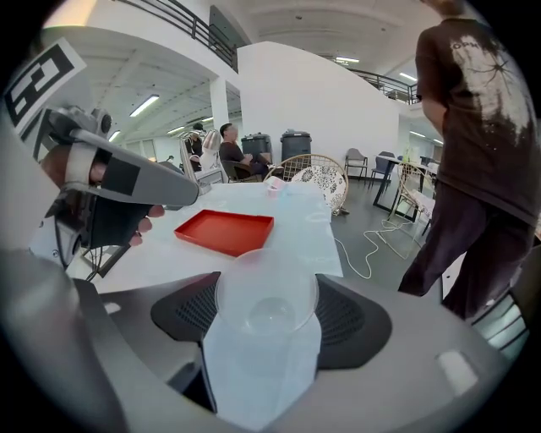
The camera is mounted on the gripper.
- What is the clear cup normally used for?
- Holding drinks
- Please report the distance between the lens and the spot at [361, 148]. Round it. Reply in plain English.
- The spot at [361, 148] has a depth from the camera of 8 ft.
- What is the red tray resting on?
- The red tray is on the table with a pale covering.
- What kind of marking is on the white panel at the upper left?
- A black-and-white square marker pattern
